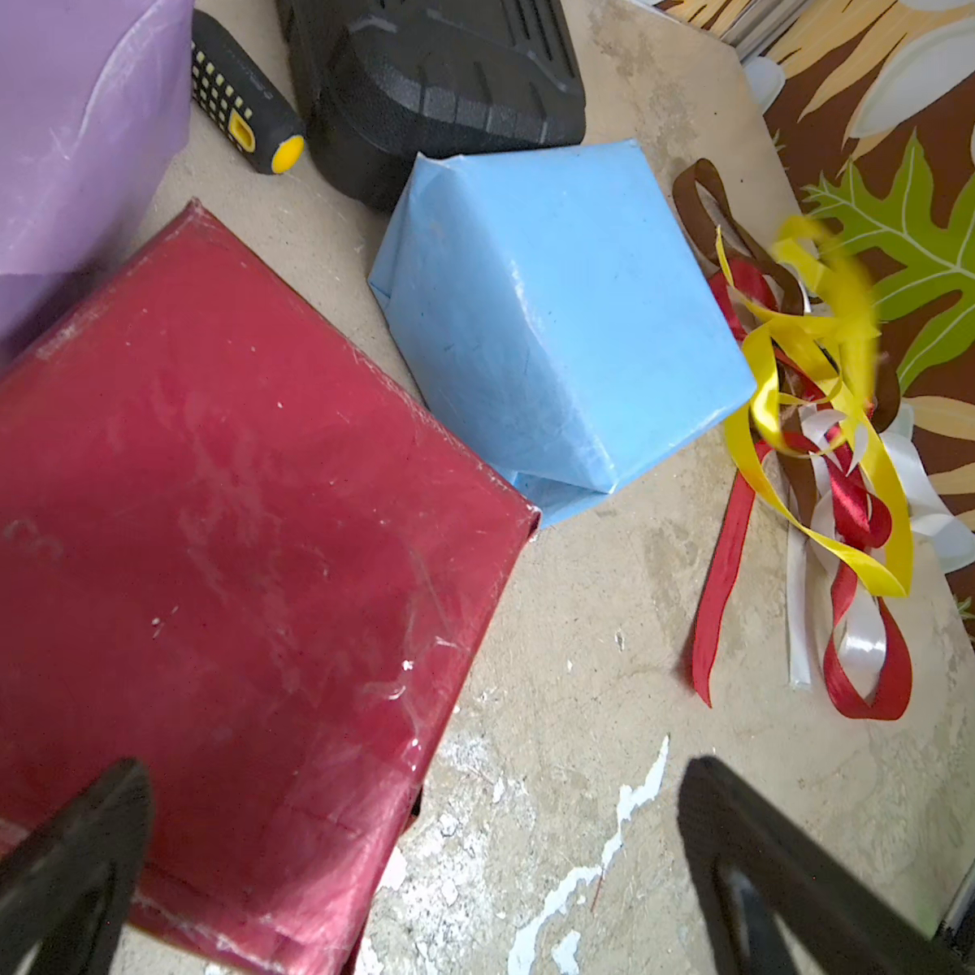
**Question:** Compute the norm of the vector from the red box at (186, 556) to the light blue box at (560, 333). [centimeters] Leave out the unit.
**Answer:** 15

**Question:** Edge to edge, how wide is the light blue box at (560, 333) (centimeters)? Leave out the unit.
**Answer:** 14

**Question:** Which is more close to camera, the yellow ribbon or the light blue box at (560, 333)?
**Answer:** light blue box

